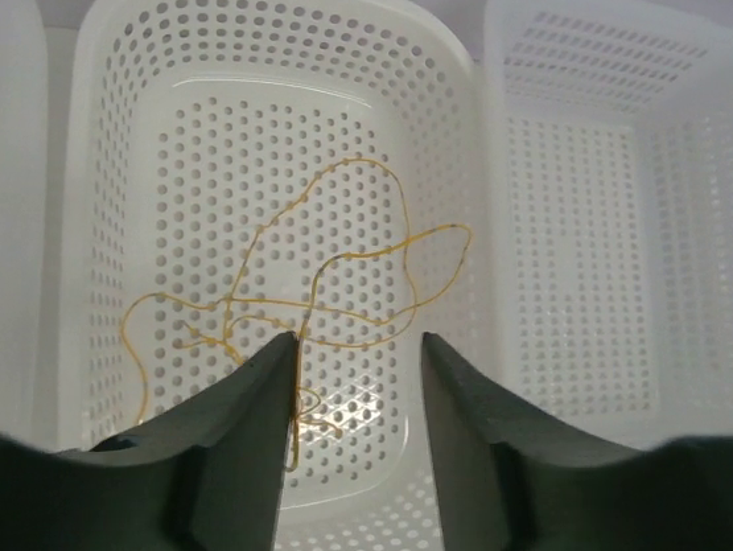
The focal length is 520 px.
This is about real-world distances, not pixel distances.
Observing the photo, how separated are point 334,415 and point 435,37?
0.263 m

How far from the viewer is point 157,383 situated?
1.067 ft

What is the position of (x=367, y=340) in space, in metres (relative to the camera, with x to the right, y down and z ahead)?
(-0.001, 0.047, 0.376)

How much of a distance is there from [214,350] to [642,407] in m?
0.367

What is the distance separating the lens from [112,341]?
298 mm

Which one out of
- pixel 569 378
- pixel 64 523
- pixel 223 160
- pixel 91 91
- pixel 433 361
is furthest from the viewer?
pixel 569 378

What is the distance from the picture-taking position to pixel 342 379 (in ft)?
1.200

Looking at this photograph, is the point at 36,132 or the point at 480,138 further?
the point at 480,138

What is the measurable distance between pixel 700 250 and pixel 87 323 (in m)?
0.470

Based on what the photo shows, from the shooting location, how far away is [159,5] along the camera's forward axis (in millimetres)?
296

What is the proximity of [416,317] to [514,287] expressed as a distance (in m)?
0.093

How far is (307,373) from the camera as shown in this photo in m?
0.358

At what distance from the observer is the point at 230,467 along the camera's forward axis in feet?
0.269

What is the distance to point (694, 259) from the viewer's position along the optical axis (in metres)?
0.451

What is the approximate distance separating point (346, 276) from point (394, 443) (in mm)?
126

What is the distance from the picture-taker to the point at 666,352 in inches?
18.09

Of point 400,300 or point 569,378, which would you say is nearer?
point 400,300

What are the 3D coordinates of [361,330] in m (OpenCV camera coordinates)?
(-0.006, 0.041, 0.377)

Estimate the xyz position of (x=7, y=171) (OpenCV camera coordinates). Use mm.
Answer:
(-132, -38, 186)

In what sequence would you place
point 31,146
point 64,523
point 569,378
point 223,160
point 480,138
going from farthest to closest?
point 569,378 → point 223,160 → point 480,138 → point 31,146 → point 64,523

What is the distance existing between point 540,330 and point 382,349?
14.1 cm

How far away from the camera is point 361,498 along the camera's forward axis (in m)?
0.357

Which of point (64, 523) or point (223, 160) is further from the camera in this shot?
point (223, 160)
